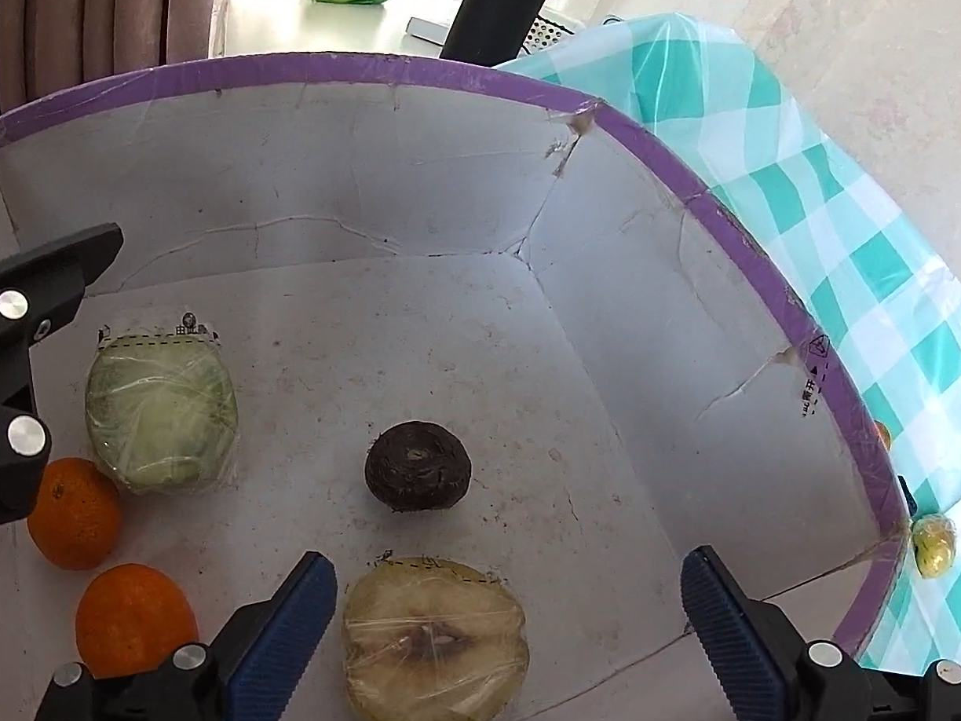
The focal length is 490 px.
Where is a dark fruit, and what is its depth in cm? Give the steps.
Location: (418, 475)
Edges: (365, 466), (472, 466)
Apparent span = 472 − 365 = 107 px
Real span ≈ 4.1 cm
Distance from the camera = focal length × real span ÷ apparent span = 490 × 4.1 ÷ 107 = 18.8 cm
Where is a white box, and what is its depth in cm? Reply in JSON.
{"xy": [432, 167], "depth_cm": 21.9}
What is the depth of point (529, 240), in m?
0.284
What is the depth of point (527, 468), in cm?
22.2
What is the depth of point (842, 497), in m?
0.149
